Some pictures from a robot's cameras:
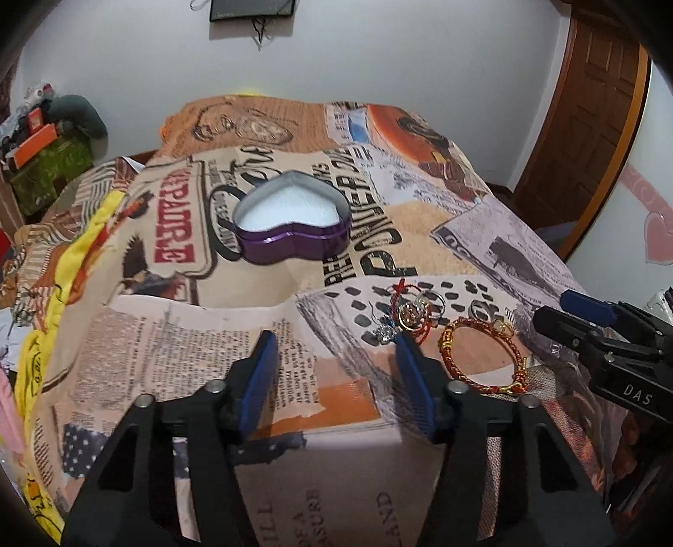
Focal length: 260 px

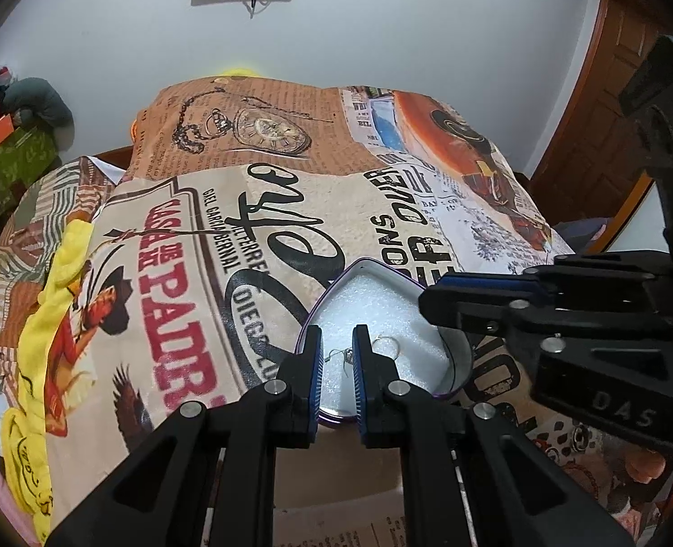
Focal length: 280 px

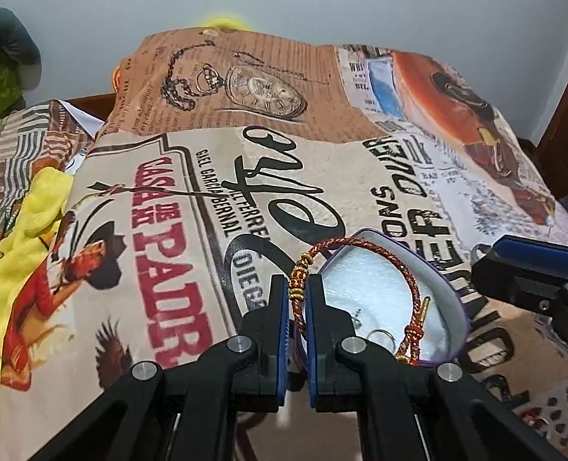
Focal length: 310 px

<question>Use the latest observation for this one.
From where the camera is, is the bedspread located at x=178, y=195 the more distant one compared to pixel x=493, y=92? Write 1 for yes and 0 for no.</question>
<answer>0</answer>
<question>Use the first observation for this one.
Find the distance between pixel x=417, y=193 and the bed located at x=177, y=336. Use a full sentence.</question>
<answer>distance from pixel x=417, y=193 to the bed located at x=177, y=336 is roughly 0.277 m</answer>
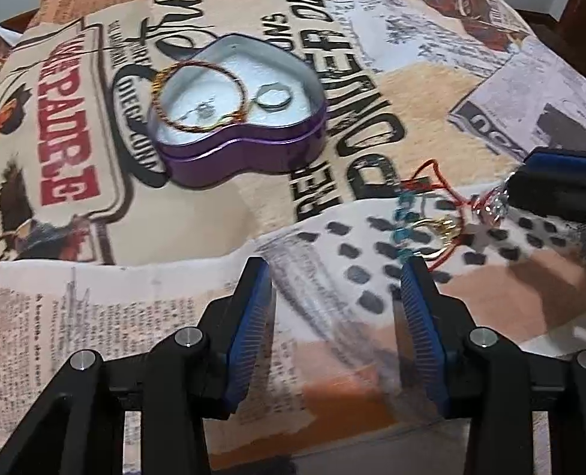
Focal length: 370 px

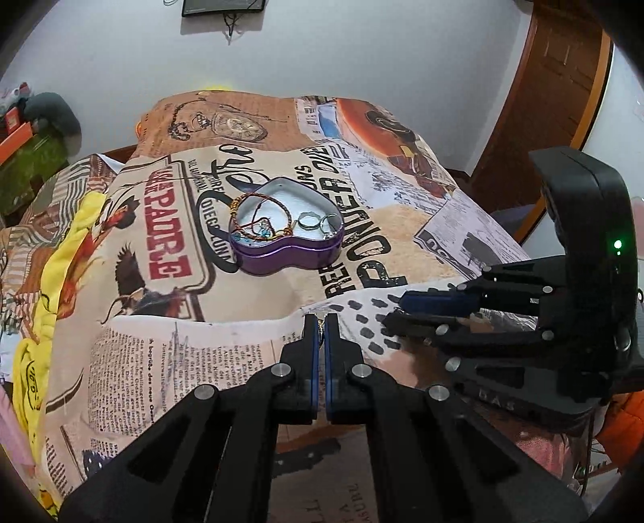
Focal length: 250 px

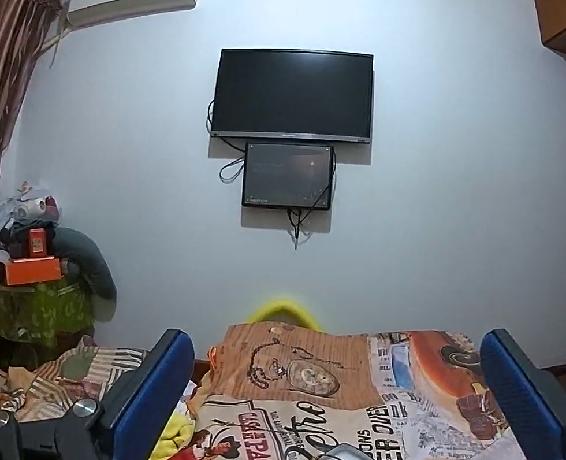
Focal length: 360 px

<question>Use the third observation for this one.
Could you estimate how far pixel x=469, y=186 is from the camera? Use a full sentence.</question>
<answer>Pixel x=469, y=186 appears at a camera distance of 0.288 m.</answer>
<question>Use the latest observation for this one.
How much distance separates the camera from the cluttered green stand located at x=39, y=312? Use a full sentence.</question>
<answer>The range from the camera to the cluttered green stand located at x=39, y=312 is 1.285 m.</answer>
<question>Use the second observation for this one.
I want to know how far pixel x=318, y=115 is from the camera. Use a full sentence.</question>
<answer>Along the camera's viewing axis, pixel x=318, y=115 is 0.498 m out.</answer>
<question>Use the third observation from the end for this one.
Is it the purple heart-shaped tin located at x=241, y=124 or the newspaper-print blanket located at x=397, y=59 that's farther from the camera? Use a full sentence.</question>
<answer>Between the purple heart-shaped tin located at x=241, y=124 and the newspaper-print blanket located at x=397, y=59, the more distant from the lens is the newspaper-print blanket.</answer>
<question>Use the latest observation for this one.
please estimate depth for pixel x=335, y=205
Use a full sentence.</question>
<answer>The camera is separated from pixel x=335, y=205 by 1.629 m.</answer>
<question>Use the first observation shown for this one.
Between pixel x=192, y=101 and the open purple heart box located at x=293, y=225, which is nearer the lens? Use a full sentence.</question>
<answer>Of pixel x=192, y=101 and the open purple heart box located at x=293, y=225, the one nearer the lens is the open purple heart box located at x=293, y=225.</answer>
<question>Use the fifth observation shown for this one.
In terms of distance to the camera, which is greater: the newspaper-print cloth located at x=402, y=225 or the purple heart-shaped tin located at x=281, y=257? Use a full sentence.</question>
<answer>From the camera's viewpoint, the farther of the newspaper-print cloth located at x=402, y=225 and the purple heart-shaped tin located at x=281, y=257 is the newspaper-print cloth.</answer>
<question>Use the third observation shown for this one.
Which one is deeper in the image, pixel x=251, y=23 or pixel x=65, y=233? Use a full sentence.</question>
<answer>Between pixel x=65, y=233 and pixel x=251, y=23, the greater distance from the camera belongs to pixel x=251, y=23.</answer>
